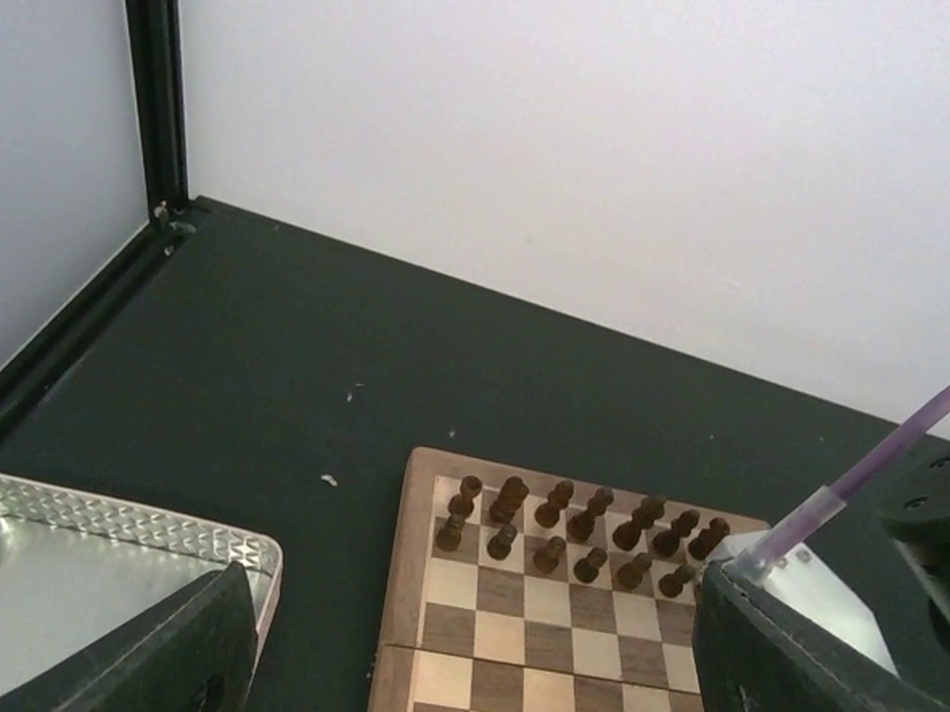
gripper aim correction toward the board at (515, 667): 21 millimeters right, 228 millimeters down
the pawn at (547, 555) left or right of hand: Right
the pawn at (547, 555) along-axis distance ahead of gripper: 244 millimeters
